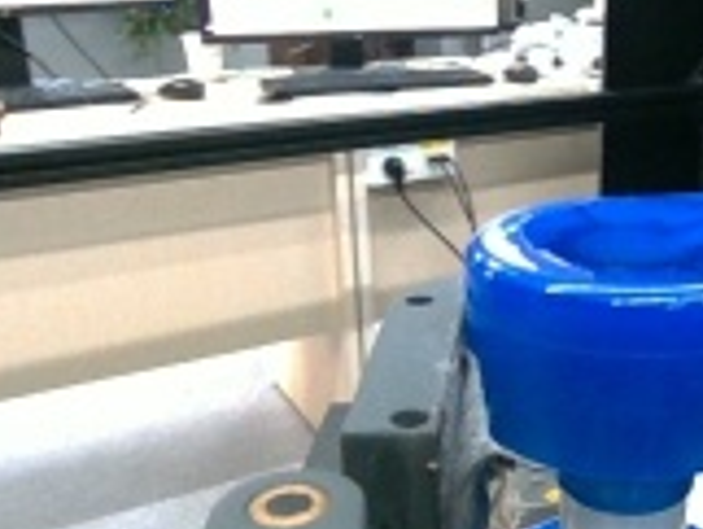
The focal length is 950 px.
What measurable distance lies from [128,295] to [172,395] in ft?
2.560

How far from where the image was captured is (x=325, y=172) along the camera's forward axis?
174.4 cm

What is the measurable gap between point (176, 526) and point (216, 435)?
0.369 metres

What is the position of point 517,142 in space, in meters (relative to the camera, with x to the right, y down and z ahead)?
(0.331, -0.242, 1.848)

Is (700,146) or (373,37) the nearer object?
(700,146)

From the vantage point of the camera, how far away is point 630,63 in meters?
1.385

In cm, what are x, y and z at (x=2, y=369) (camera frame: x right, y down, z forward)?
(-54.5, 16.9, 164.2)

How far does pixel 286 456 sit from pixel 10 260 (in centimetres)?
74.1

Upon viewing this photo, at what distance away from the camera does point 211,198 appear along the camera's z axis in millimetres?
1694

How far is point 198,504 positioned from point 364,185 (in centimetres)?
71.8

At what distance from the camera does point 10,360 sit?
5.394ft

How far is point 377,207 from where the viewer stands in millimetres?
1772

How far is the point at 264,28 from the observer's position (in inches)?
75.33

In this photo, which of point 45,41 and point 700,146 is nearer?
point 700,146

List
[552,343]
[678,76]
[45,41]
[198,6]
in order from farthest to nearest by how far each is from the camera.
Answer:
[45,41] → [198,6] → [678,76] → [552,343]

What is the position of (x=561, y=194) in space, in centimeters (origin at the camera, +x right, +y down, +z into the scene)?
(43.5, -14.5, 191.6)

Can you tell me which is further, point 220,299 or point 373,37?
point 373,37

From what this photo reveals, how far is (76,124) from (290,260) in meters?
0.425

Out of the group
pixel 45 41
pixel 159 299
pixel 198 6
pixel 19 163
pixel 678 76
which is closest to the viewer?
pixel 19 163

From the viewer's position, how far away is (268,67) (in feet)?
6.449

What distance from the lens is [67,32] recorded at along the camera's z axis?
2.040m

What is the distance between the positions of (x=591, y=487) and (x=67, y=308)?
1638 millimetres

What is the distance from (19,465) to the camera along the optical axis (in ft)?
7.056
